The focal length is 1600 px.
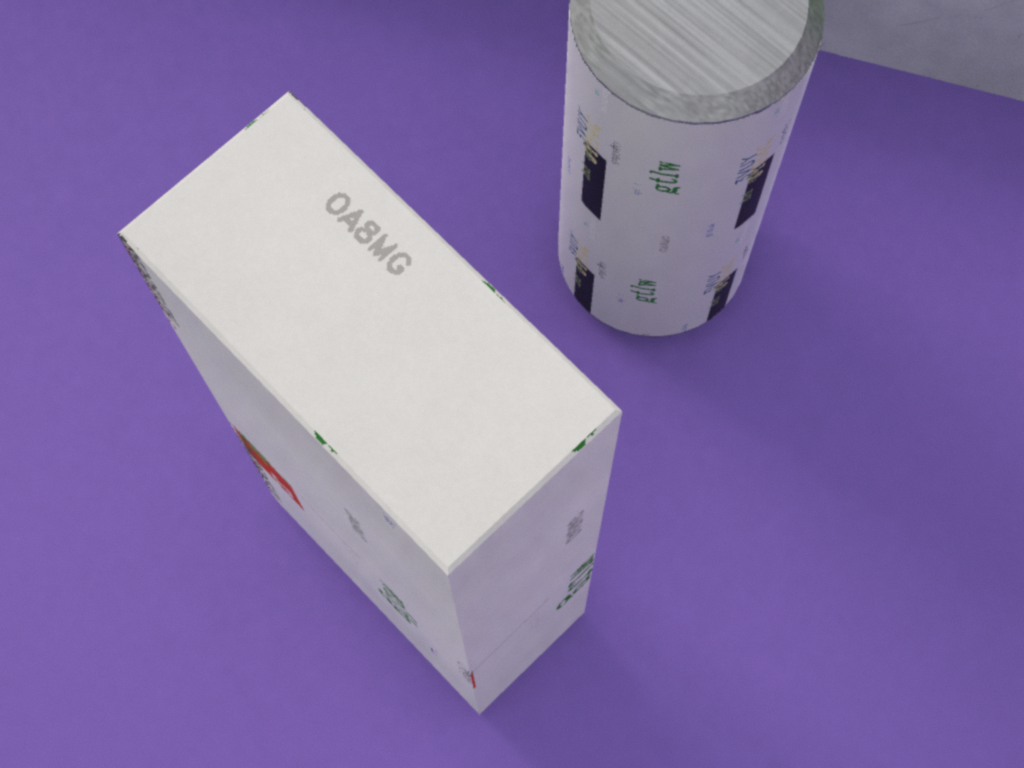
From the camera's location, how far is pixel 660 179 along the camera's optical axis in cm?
35.1

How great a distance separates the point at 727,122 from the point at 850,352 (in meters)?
0.138

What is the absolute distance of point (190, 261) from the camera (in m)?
0.264

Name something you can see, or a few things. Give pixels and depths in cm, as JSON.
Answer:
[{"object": "box", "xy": [386, 394], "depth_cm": 25.6}]

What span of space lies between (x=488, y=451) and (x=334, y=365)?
2.9 cm

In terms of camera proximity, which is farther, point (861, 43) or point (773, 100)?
point (861, 43)

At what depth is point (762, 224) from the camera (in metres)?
0.459

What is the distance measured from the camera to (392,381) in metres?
0.257

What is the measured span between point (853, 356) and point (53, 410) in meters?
0.223

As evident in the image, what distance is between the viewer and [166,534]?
43.2 centimetres

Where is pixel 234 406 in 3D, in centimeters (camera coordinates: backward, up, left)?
(-32.8, -0.5, 5.7)

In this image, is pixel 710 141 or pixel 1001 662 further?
pixel 1001 662

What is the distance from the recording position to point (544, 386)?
0.257 metres

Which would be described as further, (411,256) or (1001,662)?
(1001,662)

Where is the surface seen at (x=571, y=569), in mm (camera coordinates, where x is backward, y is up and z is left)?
(-346, -40, -13)

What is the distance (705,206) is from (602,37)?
0.055 m

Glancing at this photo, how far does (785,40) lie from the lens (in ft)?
1.070

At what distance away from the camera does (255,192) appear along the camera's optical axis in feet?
0.879
